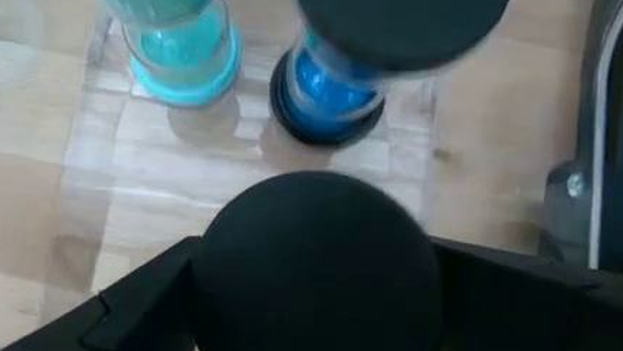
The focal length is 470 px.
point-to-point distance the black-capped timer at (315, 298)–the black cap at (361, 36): 2 in
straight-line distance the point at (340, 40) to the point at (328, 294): 2 in
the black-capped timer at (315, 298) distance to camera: 3 in
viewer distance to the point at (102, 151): 7 in
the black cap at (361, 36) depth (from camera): 4 in
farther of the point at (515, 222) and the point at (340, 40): the point at (515, 222)
